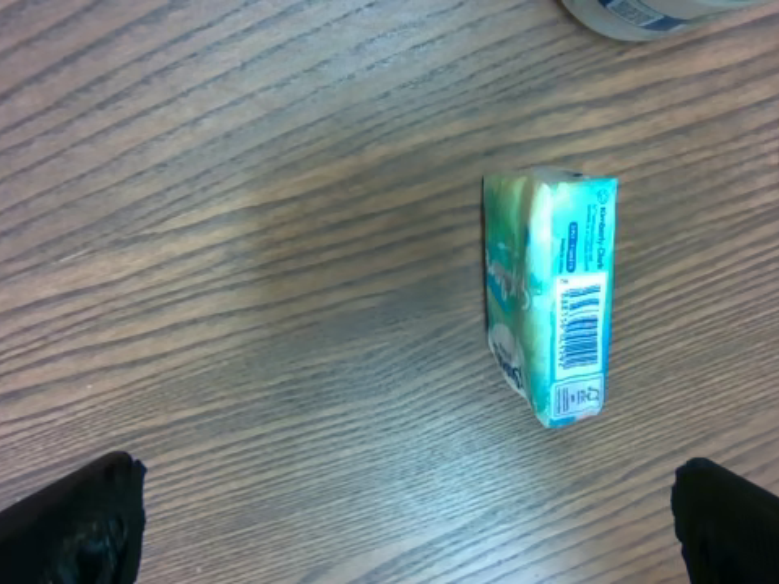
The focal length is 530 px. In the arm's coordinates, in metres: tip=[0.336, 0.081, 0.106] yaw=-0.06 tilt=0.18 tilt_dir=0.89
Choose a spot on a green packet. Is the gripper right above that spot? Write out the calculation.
Green packet: at (547, 203)
Spot straight below the gripper: (393, 298)
Offset right in the picture ~ 0.041 m
Offset up in the picture ~ 0.043 m
Picture right, in the arm's axes = (cos(yaw), sin(yaw)) = (cos(-0.06), sin(-0.06)) = (0.998, -0.060)
Picture up, in the arm's axes = (-sin(yaw), cos(yaw)) = (0.060, 0.998)
Move = offset right * picture right + offset up * picture up = 0.041 * (0.998, -0.060) + 0.043 * (0.060, 0.998) = (0.043, 0.040) m
Target = tip + move = (0.336, 0.081) + (0.043, 0.040) = (0.379, 0.121) m
Length of the move = sqrt(0.043**2 + 0.040**2) = 0.059 m
Lined up (within 0.02 m)? 0.059 >= 0.02, so no
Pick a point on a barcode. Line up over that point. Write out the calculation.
Barcode: at (580, 300)
Spot straight below the gripper: (393, 298)
Offset right in the picture ~ 0.052 m
Offset up in the picture ~ 0.014 m
Picture right, in the arm's axes = (cos(yaw), sin(yaw)) = (cos(-0.06), sin(-0.06)) = (0.998, -0.060)
Picture up, in the arm's axes = (-sin(yaw), cos(yaw)) = (0.060, 0.998)
Move = offset right * picture right + offset up * picture up = 0.052 * (0.998, -0.060) + 0.014 * (0.060, 0.998) = (0.053, 0.011) m
Target = tip + move = (0.336, 0.081) + (0.053, 0.011) = (0.389, 0.092) m
Length of the move = sqrt(0.053**2 + 0.011**2) = 0.054 m
Lined up to begin with (within 0.02 m)? 0.054 >= 0.02, so no
